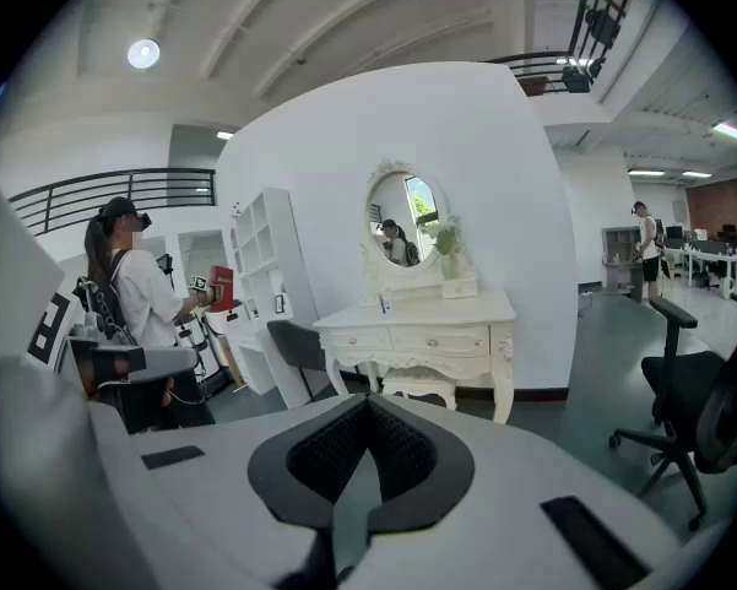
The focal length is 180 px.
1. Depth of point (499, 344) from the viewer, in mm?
roughly 543 millimetres
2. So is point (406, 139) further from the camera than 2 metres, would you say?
nope
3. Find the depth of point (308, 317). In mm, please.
roughly 1575 millimetres
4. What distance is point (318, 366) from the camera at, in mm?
roughly 1147 millimetres
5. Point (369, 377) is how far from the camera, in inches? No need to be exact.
roughly 54 inches
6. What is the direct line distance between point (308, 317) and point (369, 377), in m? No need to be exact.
roughly 0.72 metres
